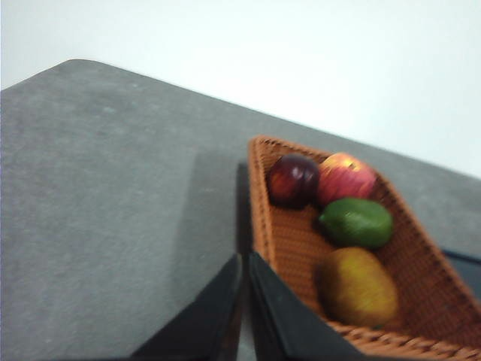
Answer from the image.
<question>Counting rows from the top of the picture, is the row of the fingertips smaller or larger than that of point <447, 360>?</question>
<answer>Smaller</answer>
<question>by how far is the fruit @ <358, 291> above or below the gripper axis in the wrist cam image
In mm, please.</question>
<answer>Down by 107 millimetres</answer>
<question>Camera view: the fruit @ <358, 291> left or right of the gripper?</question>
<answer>Right</answer>
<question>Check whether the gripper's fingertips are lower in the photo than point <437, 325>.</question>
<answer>No</answer>
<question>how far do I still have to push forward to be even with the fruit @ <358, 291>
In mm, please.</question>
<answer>120 millimetres</answer>
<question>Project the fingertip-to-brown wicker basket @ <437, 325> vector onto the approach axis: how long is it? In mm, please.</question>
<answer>126 millimetres</answer>
